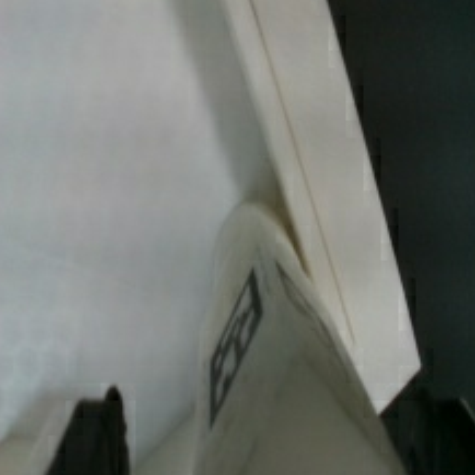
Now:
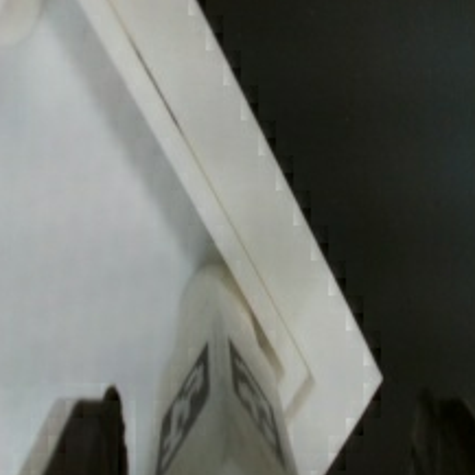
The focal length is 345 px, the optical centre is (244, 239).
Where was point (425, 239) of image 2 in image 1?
[470, 249]
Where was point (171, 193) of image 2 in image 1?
[226, 109]
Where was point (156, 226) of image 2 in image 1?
[206, 138]
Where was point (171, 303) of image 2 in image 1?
[212, 223]
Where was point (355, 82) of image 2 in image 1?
[422, 61]
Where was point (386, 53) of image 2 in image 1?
[455, 44]
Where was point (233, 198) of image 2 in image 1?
[300, 122]
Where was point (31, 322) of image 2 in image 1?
[67, 193]
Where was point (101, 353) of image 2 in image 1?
[135, 251]
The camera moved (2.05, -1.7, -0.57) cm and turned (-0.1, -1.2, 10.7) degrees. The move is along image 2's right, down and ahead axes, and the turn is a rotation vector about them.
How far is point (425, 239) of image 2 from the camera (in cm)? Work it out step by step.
Same point in image 1: (470, 249)
Lens distortion: small
Without the rotation = (470, 249) rotated by (0.1, 1.2, -10.7) degrees = (478, 205)
Disparity in x = 478 - 425 = 53 px
Pixels from centre = 478 - 244 = 234 px
Depth = (focal length * move right - pixels from centre * move ahead) / disparity = (345 * 2.05 - 234 * (-0.57)) / 53 = (707.25 - (-133.38)) / 53 = 840.63 / 53 = 15.9 cm
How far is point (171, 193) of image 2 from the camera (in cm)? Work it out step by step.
Same point in image 1: (226, 109)
Lens distortion: small, but non-square pixels can throw off triangulation
Depth by eye: about 14.3 cm
